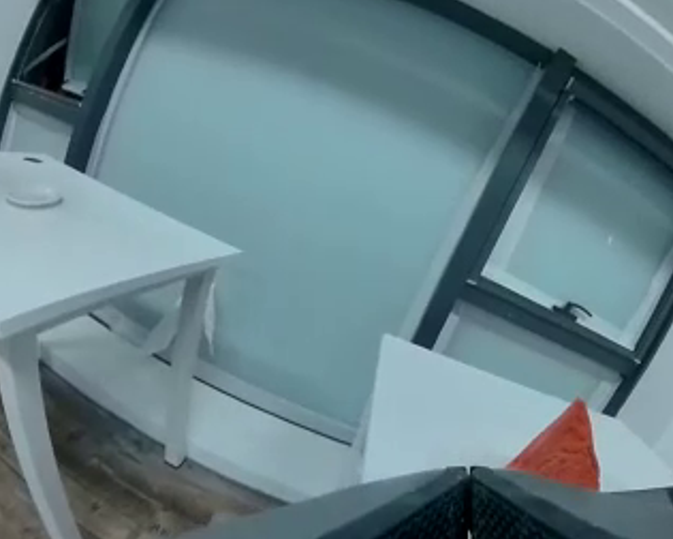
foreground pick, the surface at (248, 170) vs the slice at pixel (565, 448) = the slice at pixel (565, 448)
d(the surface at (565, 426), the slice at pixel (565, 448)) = 12 mm
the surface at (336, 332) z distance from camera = 1201 mm
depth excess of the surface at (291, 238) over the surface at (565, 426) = 1064 mm
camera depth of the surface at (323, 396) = 1260 mm
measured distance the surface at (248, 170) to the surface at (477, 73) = 854 mm
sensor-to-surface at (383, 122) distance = 1058 mm
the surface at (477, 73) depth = 956 mm
